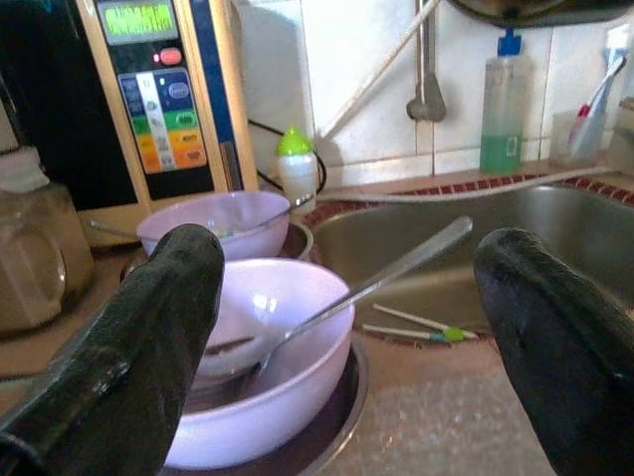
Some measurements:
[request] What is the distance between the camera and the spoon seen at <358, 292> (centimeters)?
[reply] around 22.0 centimeters
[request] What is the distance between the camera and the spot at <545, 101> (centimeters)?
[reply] around 65.4 centimeters
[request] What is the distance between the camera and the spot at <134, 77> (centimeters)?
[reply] around 40.1 centimeters
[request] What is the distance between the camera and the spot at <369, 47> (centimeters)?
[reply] around 58.1 centimeters
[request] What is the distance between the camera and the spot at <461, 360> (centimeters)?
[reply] around 26.1 centimeters
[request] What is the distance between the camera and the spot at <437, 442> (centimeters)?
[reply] around 20.8 centimeters
